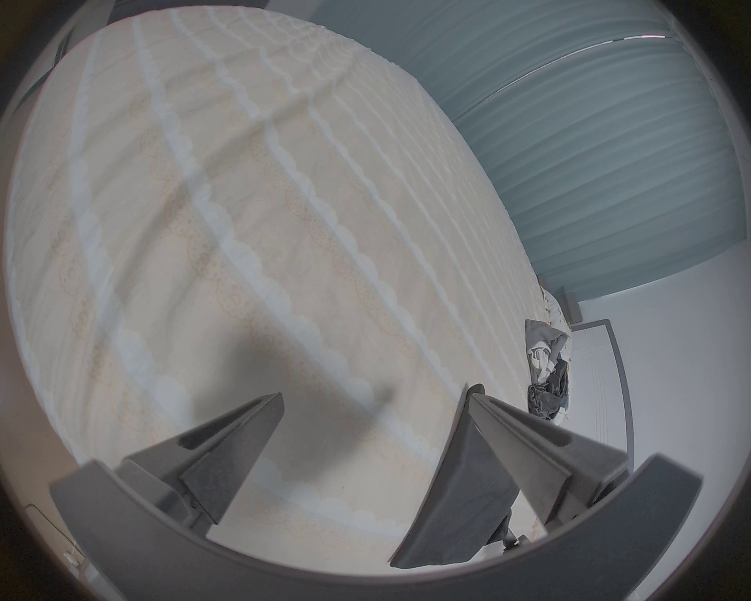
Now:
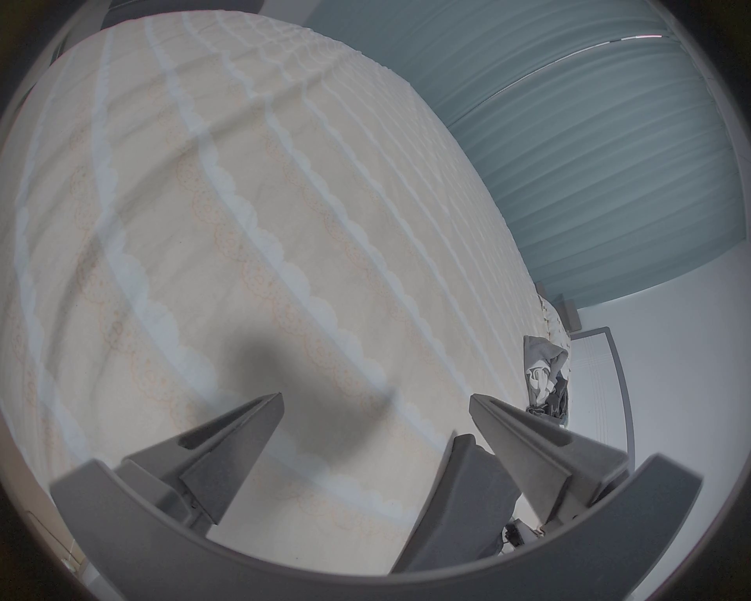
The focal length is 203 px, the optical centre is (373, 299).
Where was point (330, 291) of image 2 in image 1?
[372, 251]
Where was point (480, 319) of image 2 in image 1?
[485, 294]
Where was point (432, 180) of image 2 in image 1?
[441, 171]
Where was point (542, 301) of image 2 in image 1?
[544, 291]
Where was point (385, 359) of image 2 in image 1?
[413, 309]
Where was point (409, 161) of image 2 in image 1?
[422, 154]
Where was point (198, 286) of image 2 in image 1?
[276, 234]
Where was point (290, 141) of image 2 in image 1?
[330, 132]
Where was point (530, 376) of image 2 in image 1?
[532, 356]
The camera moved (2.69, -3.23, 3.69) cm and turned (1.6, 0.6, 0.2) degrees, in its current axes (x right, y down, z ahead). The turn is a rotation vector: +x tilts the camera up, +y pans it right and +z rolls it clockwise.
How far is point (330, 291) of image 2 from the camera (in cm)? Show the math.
Same point in image 1: (372, 251)
Lens distortion: small
With the camera's turn undone = (372, 251) rotated by (-1.6, -0.6, -0.2) degrees = (370, 257)
Parallax in x = 370 - 330 = 40 px
Pixels from centre = 370 - 373 = -3 px
Depth = (focal length · move right - pixels from centre · move ahead) / parallax = (203 · 2.69 - (-3) · 3.69) / 40 = (546.07 - (-11.07)) / 40 = 557.14 / 40 = 13.9 cm
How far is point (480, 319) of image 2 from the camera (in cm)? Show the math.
Same point in image 1: (485, 294)
Lens distortion: too large to triangulate
Depth ≈ 30.1 cm
